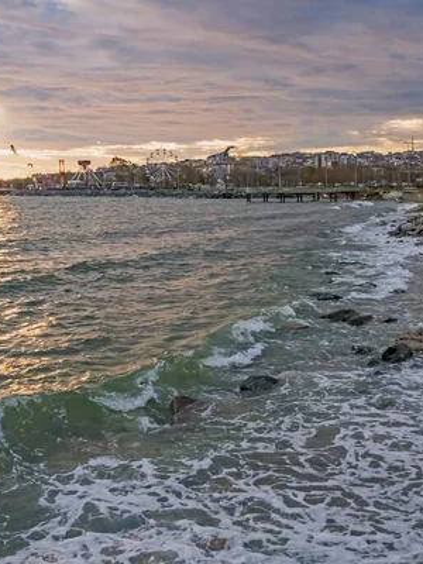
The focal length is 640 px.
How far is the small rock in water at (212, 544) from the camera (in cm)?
601.6
